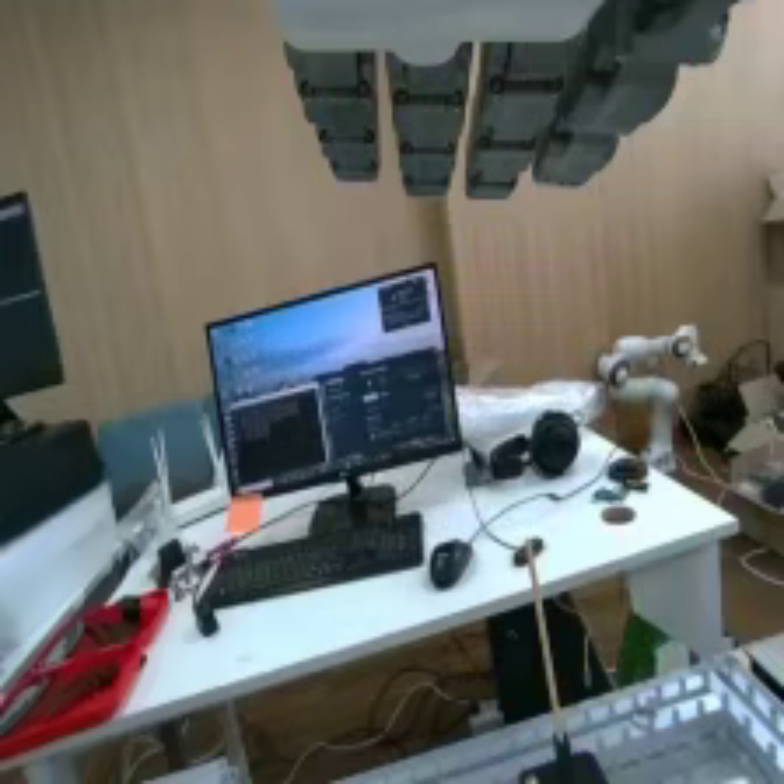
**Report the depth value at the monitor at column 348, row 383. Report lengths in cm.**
108.4cm

